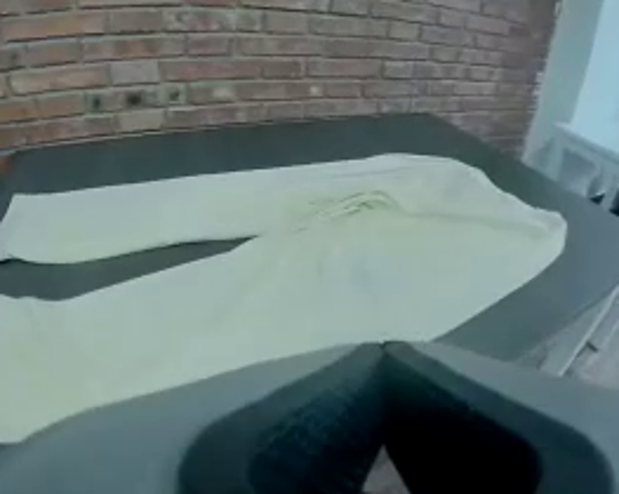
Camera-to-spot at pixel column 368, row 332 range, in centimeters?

40.8cm.

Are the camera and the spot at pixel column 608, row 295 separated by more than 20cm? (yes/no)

Yes.

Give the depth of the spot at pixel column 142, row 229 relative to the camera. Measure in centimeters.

53.9cm.

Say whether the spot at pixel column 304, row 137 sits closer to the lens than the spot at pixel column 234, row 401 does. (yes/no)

No.

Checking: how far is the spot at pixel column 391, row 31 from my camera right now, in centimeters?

88.1cm.

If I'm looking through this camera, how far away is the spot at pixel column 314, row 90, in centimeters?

92.2cm.

